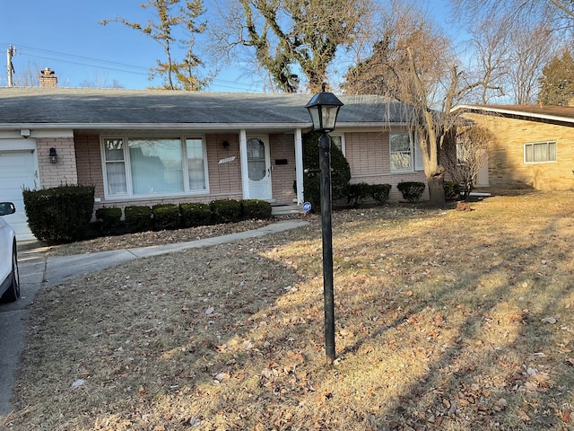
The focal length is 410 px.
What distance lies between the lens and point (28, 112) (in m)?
9.85

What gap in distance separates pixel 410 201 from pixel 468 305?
10192 mm

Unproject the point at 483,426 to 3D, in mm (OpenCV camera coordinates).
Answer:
(1163, 1248, 2449)

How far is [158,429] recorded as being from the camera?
8.38 feet

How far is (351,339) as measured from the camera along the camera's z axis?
3.68 meters

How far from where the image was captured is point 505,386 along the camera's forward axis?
2.84 meters

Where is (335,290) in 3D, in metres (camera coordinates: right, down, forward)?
(0.58, 0.89, 4.94)

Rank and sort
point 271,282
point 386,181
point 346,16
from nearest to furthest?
point 271,282, point 386,181, point 346,16

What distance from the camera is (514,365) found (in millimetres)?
3102

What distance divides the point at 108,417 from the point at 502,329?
10.7 feet

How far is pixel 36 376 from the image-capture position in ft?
10.7

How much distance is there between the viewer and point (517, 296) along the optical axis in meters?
4.46

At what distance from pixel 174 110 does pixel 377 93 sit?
573cm

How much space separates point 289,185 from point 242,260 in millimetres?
6936

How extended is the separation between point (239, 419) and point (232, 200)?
874 cm

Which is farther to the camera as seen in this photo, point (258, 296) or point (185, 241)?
point (185, 241)

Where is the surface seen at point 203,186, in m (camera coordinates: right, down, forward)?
(-2.45, -0.85, 12.11)

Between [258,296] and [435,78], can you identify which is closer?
[258,296]

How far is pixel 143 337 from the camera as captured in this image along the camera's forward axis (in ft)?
13.0

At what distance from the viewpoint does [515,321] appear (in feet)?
12.6

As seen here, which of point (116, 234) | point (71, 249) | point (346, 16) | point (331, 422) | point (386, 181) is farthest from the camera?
point (346, 16)

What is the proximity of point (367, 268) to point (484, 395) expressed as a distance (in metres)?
3.01

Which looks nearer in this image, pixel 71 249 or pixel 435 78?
pixel 71 249
